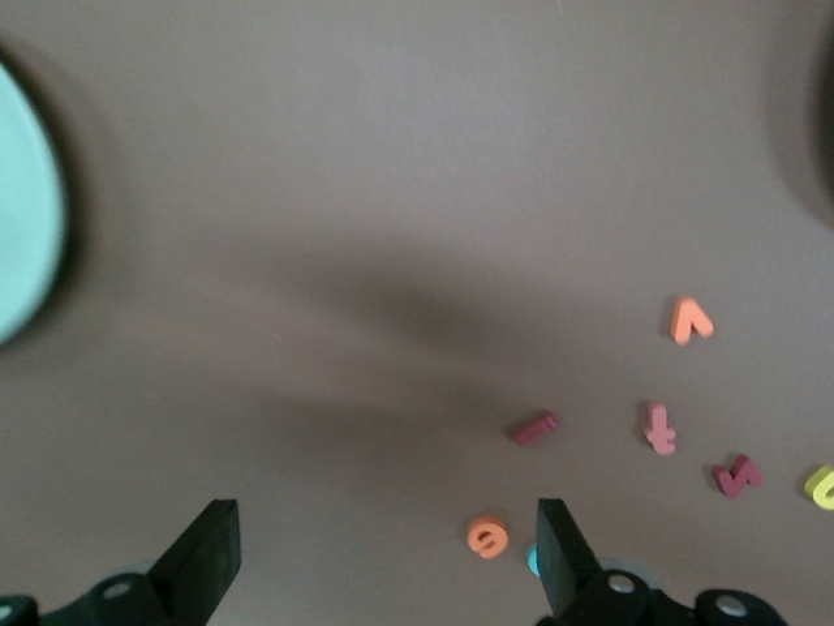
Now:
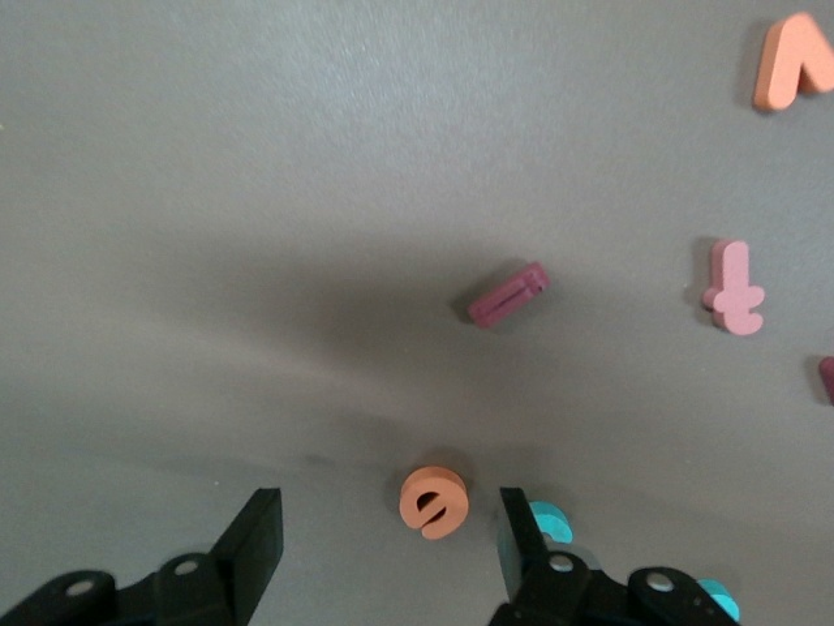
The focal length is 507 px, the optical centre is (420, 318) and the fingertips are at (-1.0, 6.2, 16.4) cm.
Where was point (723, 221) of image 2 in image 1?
[652, 392]
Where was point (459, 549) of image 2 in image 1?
[501, 565]
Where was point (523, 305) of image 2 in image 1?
[543, 434]
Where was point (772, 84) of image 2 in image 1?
[677, 328]
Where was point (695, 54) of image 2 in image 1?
[638, 310]
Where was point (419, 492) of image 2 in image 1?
[479, 530]
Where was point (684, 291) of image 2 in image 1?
[631, 427]
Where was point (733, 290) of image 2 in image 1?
[658, 430]
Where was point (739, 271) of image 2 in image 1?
[661, 421]
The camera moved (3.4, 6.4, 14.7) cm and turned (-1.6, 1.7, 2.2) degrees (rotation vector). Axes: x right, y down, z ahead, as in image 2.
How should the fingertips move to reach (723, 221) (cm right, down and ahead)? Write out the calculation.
In image 1: (652, 392)
Lens distortion: small
Corrected for the turn = (652, 392) rotated by (1.6, -1.7, -2.2) degrees = (636, 368)
Parallax in y = 368 - 221 = 147 px
Pixels from centre = 368 - 318 = 50 px
Depth = (focal length × move down - pixels from centre × move ahead) / parallax = (507 × 6.4 - 50 × 14.7) / 147 = (3244.8 - 735) / 147 = 2509.8 / 147 = 17.1 cm
Right of the camera = (x - centre x) × depth / focal length = (723 - 420) × 17.1 / 507 = 10.2 cm
Down from the camera = (y - centre y) × depth / focal length = (221 - 318) × 17.1 / 507 = -3.3 cm
From the fingertips = (right, down, depth) - fingertips = (10.2, -3.3, 17.1) - (-1.0, 6.2, 16.4) = (11.2, -9.5, 0.7) cm
If I closed now, would that point be between the fingertips? no
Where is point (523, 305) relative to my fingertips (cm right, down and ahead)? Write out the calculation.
In image 1: (543, 434)
Lens distortion: small
Corrected for the turn = (543, 434) rotated by (1.6, -1.7, -2.2) degrees = (531, 414)
Parallax in y = 414 - 305 = 109 px
Pixels from centre = 414 - 318 = 96 px
Depth = (focal length × move down - pixels from centre × move ahead) / parallax = (507 × 6.4 - 96 × 14.7) / 109 = (3244.8 - 1411.2) / 109 = 1833.6 / 109 = 16.8 cm
Right of the camera = (x - centre x) × depth / focal length = (523 - 420) × 16.8 / 507 = 3.4 cm
Down from the camera = (y - centre y) × depth / focal length = (305 - 318) × 16.8 / 507 = -0.4 cm
From the fingertips = (right, down, depth) - fingertips = (3.4, -0.4, 16.8) - (-1.0, 6.2, 16.4) = (4.4, -6.6, 0.4) cm
If I closed now, would that point be between the fingertips? no
